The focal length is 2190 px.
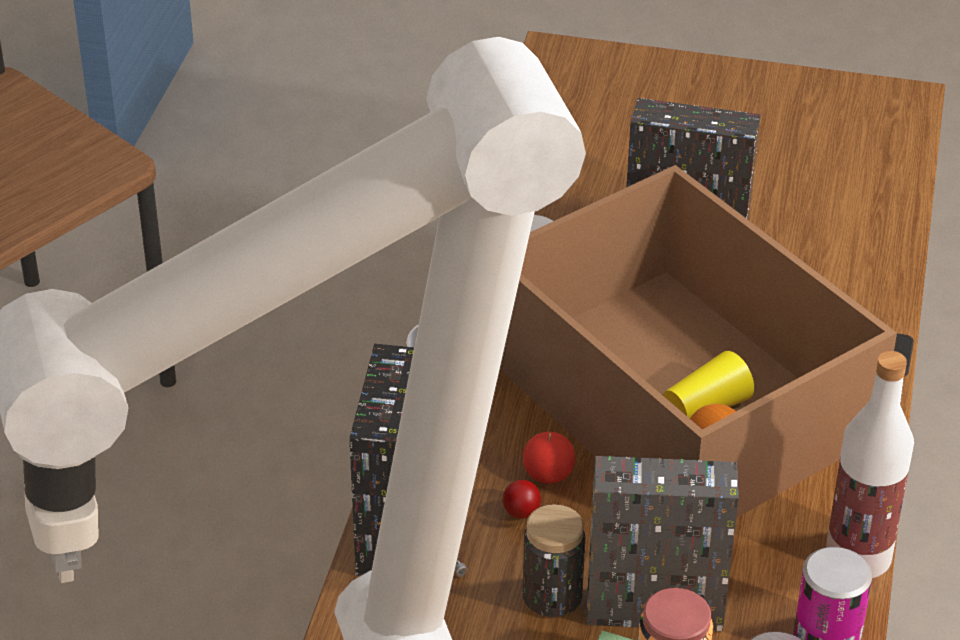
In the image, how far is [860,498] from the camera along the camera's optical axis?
2.412m

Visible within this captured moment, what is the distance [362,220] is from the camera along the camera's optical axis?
1.835m

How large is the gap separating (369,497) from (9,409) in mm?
641

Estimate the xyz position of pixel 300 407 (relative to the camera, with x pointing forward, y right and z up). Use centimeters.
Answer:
(370.7, -30.4, -14.8)

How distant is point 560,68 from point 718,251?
1.932 ft

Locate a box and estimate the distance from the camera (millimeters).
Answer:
[659,534], 2335 millimeters

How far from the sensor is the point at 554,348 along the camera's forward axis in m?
2.616

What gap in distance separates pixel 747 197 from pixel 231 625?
1.085 m

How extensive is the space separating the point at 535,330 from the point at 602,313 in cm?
21.7

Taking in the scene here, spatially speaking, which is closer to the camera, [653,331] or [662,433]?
[662,433]

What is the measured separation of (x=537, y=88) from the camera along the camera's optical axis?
5.969 ft

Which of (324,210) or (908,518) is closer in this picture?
(324,210)

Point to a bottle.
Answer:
[873, 471]

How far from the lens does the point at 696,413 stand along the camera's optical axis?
2.604 metres

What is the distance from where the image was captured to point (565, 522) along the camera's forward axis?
239.1 cm

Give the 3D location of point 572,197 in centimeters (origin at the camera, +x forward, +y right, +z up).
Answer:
(302.2, 12.8, 16.9)

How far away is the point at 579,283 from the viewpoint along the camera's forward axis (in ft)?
9.168

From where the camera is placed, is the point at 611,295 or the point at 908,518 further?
the point at 908,518

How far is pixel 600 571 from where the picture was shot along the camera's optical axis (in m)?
2.378
